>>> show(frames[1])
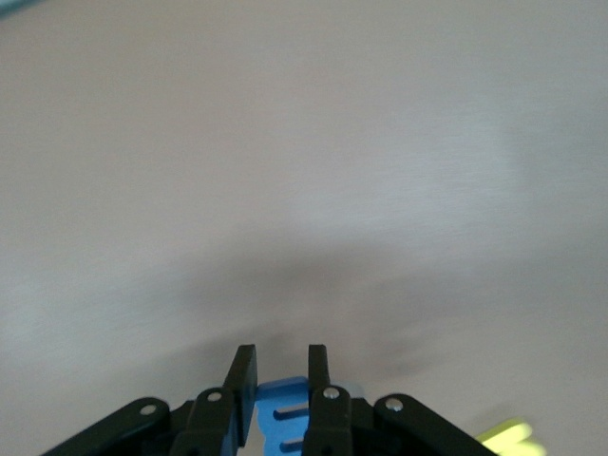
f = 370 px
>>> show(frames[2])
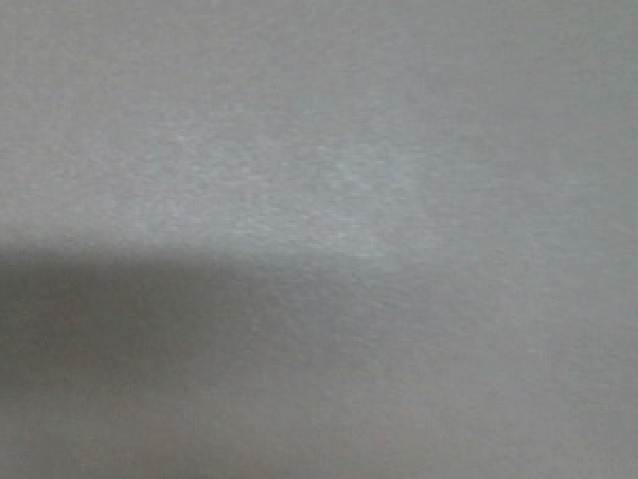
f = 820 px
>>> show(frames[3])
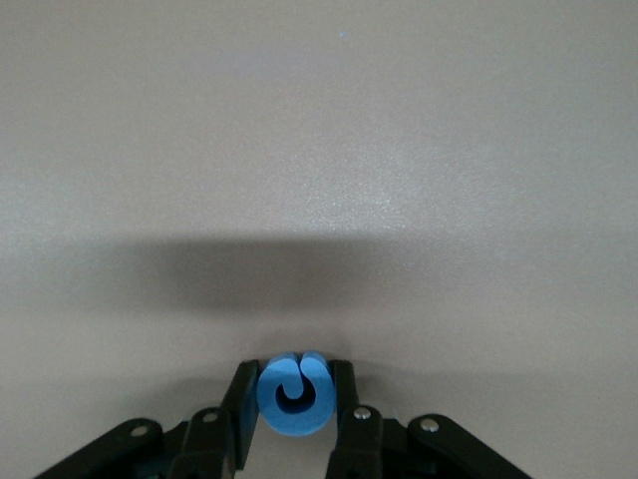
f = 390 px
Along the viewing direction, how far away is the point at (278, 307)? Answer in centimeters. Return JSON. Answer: {"answer_cm": 15.7}
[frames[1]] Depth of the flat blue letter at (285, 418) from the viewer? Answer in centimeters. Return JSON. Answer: {"answer_cm": 15.0}
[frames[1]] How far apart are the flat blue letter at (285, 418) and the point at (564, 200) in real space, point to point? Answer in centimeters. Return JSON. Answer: {"answer_cm": 18.5}
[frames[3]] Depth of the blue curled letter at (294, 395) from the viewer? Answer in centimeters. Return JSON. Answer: {"answer_cm": 14.8}
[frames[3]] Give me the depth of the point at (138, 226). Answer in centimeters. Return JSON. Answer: {"answer_cm": 15.7}
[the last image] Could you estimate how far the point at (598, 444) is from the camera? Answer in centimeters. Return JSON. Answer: {"answer_cm": 15.6}
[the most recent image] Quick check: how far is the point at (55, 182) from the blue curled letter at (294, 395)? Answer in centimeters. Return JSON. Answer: {"answer_cm": 13.0}
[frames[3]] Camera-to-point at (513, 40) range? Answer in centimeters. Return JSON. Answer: {"answer_cm": 15.4}
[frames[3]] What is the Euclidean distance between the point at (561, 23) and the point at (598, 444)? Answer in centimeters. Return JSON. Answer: {"answer_cm": 17.1}
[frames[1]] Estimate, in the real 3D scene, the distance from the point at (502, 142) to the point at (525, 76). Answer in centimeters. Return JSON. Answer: {"answer_cm": 3.9}
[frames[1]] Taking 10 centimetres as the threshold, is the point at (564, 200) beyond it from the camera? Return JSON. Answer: {"answer": true}
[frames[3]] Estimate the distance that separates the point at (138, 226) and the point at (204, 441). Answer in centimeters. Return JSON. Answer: {"answer_cm": 9.2}
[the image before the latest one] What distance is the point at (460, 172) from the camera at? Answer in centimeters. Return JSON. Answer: {"answer_cm": 18.8}
